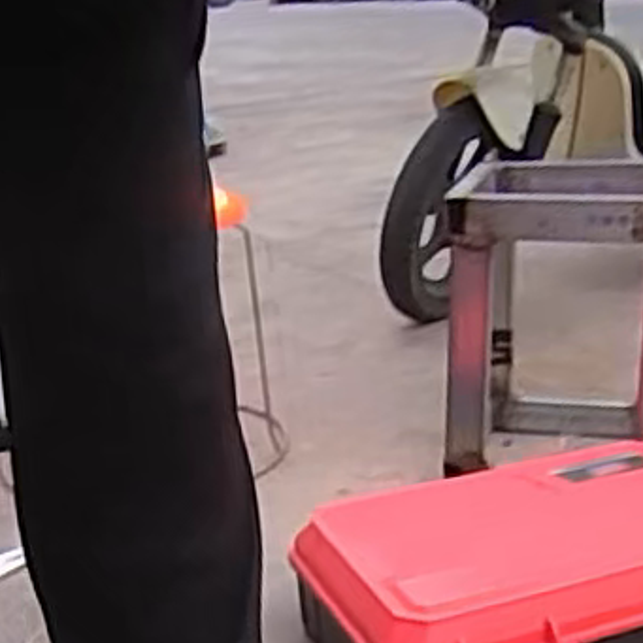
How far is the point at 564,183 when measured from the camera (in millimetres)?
1330

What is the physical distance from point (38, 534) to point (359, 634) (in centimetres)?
27.7

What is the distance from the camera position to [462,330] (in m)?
1.165

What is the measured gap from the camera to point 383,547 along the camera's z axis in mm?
884

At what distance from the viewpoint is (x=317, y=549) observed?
2.997ft

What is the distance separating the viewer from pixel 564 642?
0.803 metres

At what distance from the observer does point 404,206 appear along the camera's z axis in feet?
5.644

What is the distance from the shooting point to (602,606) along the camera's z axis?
82.6cm

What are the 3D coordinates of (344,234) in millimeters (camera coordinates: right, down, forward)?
(51, -187, 2629)

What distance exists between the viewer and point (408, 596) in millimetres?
820

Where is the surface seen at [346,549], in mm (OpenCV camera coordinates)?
(19, 178, 881)

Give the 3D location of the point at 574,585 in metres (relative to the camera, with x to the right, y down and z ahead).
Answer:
(0.189, 0.197, 0.839)

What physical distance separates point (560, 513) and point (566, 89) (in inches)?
41.26

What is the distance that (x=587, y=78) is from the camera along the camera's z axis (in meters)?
1.905
